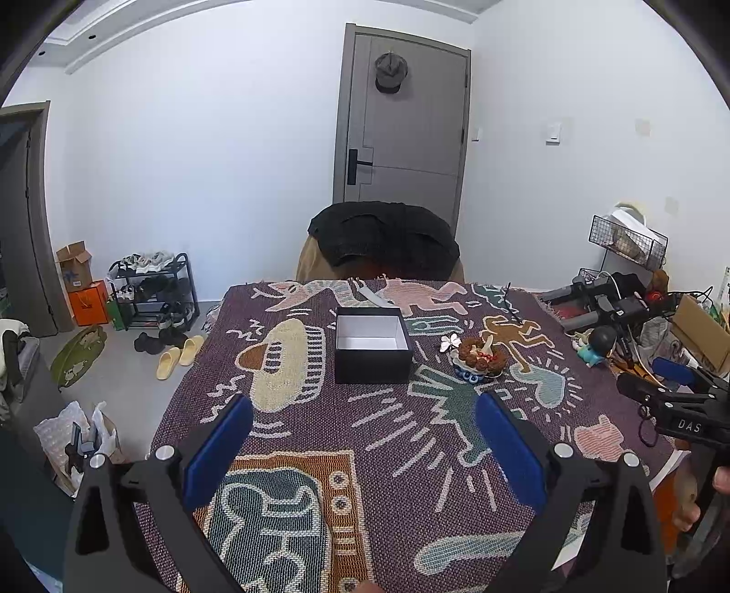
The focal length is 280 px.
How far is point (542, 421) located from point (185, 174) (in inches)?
81.76

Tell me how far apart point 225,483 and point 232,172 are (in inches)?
70.10

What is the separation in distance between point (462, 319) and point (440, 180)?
60.15 inches

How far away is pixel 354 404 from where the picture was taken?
0.35 meters

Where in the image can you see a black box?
(373, 345)

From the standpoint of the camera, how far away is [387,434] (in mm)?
311

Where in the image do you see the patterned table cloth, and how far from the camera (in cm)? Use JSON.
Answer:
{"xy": [388, 434], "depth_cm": 31.1}

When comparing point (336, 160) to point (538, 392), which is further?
point (336, 160)

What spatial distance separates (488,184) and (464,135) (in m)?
0.47

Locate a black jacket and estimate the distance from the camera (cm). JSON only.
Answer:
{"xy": [383, 240], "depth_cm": 82.8}

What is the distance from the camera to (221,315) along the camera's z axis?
501mm

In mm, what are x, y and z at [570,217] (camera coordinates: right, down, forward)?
(860, -396, 890)

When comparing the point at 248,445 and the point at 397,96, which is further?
the point at 397,96

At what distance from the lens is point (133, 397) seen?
108.9 cm

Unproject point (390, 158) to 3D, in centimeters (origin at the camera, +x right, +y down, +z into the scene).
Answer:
(16.1, -99.3, 161.0)

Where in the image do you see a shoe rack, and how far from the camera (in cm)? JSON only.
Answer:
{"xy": [153, 292], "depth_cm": 150.5}

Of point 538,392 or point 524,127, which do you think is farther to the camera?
point 524,127

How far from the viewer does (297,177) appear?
5.186ft

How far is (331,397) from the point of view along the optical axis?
36.0 centimetres

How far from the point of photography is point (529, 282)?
1.21m

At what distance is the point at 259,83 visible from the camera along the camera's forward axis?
1.20 metres
